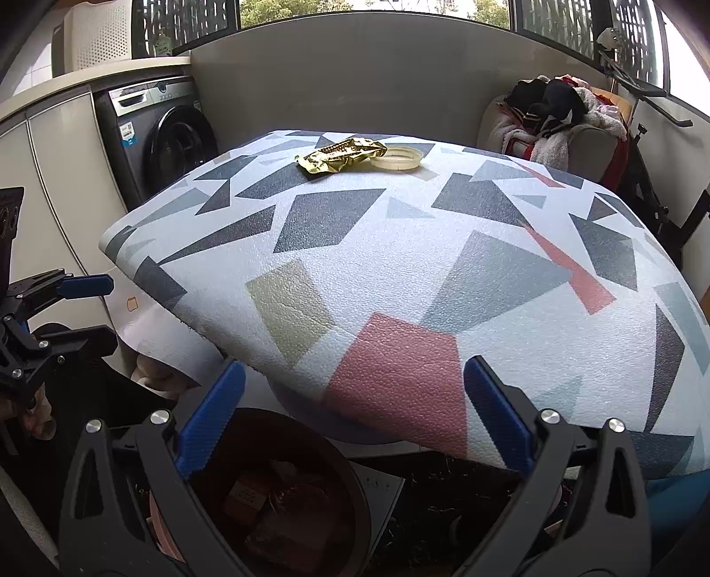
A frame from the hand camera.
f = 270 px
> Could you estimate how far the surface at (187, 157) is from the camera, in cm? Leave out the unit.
91.7
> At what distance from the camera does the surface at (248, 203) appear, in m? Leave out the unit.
0.323
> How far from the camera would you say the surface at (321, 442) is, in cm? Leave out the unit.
25.2
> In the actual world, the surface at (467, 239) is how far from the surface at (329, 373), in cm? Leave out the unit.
17.0
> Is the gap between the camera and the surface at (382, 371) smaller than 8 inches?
Yep
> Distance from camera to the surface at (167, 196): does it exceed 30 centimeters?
Yep
